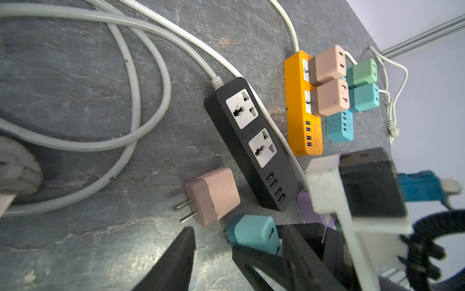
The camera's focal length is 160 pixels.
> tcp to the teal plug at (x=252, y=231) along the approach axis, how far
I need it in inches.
approx. 1.5 in
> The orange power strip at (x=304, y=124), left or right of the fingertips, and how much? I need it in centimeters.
right by 10.8 cm
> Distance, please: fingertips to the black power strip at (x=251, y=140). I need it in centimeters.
approx. 10.9 cm
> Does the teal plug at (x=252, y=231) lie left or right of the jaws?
right
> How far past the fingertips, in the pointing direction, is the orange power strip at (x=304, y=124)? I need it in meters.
approx. 0.171 m
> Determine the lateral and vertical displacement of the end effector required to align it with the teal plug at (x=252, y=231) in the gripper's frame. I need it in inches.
right by 0.7 in, down by 1.9 in
